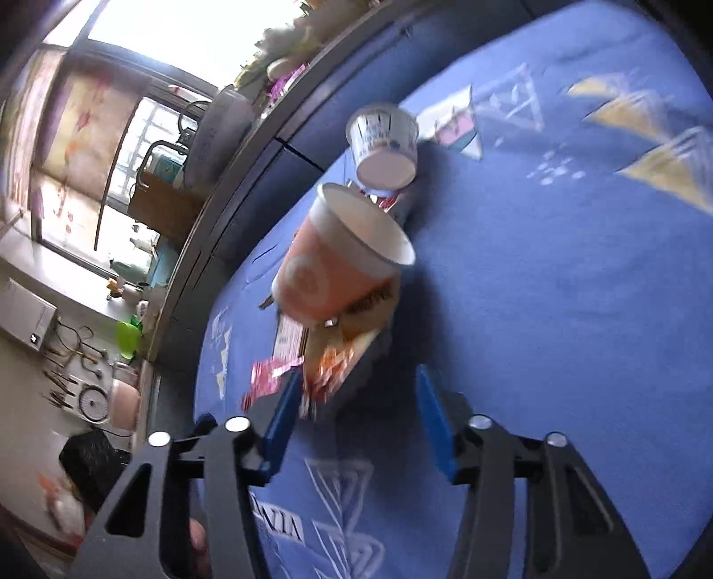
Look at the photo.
The span of the orange cup from edge to edge is 5.8 cm.
The image puts the orange cup at a depth of 14.0 cm.
The estimated length of the orange cup is 9.8 cm.
